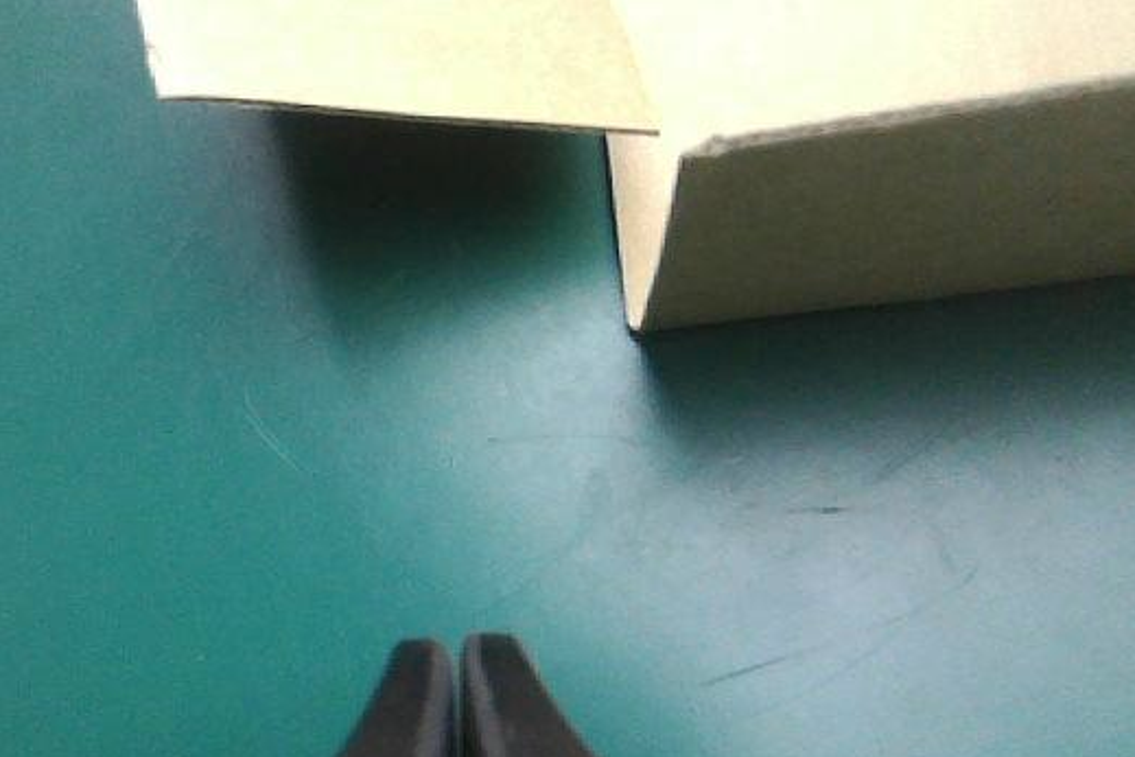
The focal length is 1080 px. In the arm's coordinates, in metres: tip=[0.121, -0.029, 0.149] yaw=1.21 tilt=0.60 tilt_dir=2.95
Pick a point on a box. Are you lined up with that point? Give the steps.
Box: pixel (834, 132)
Spot straight below the gripper: (501, 704)
Gap right in the image ~ 0.048 m
Gap up in the image ~ 0.069 m
Image right, in the arm's axes = (cos(yaw), sin(yaw)) = (cos(1.21), sin(1.21)) = (0.353, 0.936)
Image up, in the arm's axes = (-sin(yaw), cos(yaw)) = (-0.936, 0.353)
Move = gap right * image right + gap up * image up = 0.048 * (0.353, 0.936) + 0.069 * (-0.936, 0.353) = (-0.048, 0.069) m
New position = tip + move = (0.121, -0.029) + (-0.048, 0.069) = (0.073, 0.040) m
Length of the move = sqrt((-0.048)**2 + 0.069**2) = 0.084 m
Lined up (within 0.02 m)? 0.084 >= 0.02, so no
